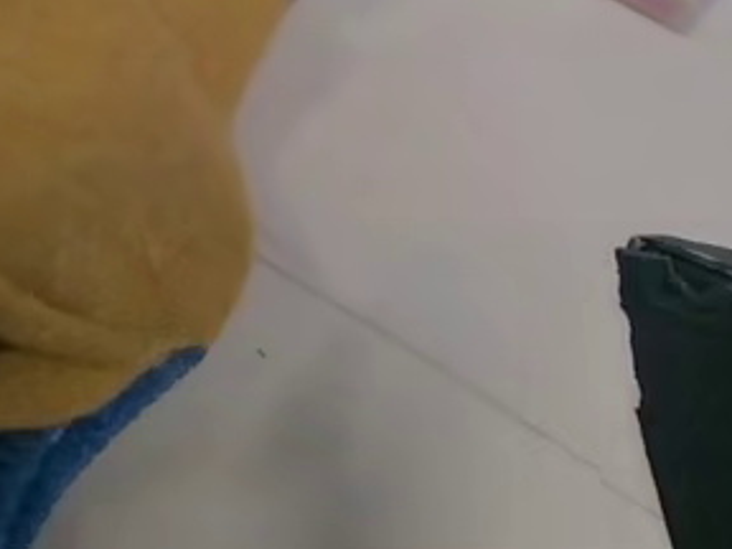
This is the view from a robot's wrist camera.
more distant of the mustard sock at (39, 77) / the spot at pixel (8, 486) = mustard sock at (39, 77)
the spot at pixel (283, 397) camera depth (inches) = 7.6
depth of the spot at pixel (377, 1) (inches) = 12.1
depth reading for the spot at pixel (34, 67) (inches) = 6.8
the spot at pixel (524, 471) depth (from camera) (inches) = 8.2
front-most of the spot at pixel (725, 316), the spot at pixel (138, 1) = spot at pixel (725, 316)
